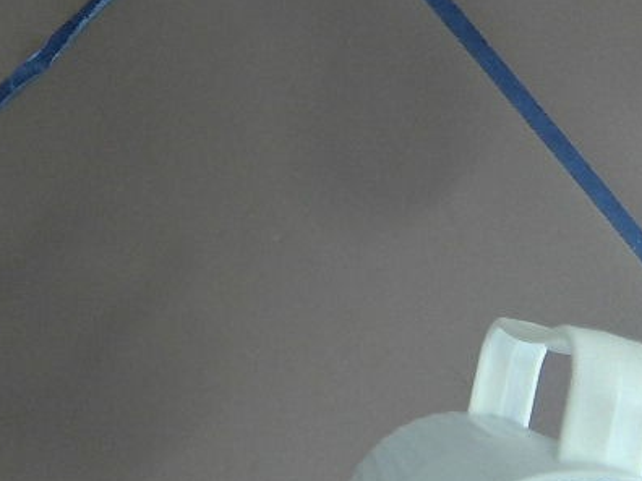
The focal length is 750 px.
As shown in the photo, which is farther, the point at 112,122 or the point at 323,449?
the point at 323,449

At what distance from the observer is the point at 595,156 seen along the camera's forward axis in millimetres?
383

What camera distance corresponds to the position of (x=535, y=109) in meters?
0.378

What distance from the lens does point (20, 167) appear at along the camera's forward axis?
36.9 cm

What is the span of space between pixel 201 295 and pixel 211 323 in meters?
0.015

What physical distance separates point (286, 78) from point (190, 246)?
0.096 m

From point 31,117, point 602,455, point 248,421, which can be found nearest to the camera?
point 602,455

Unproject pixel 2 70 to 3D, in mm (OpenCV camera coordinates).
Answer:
(-153, -82, 363)

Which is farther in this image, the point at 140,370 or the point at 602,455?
the point at 140,370

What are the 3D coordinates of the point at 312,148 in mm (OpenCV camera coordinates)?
(-4, -46, 375)

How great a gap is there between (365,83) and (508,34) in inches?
2.90

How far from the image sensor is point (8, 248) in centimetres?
37.3

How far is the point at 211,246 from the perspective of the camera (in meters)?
0.378

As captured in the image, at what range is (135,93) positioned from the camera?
1.206ft

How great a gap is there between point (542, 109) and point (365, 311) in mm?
134

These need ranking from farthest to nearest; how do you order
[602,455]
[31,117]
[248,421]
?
1. [248,421]
2. [31,117]
3. [602,455]

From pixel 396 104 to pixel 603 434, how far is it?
0.225 metres

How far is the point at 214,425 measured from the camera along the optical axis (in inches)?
15.32

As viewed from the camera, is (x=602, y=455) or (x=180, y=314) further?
(x=180, y=314)

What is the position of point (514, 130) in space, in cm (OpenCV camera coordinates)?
(9.7, -5.5, 37.9)

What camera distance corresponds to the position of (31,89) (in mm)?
365

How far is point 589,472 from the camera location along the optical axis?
0.176 meters

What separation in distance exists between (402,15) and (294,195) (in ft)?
0.334
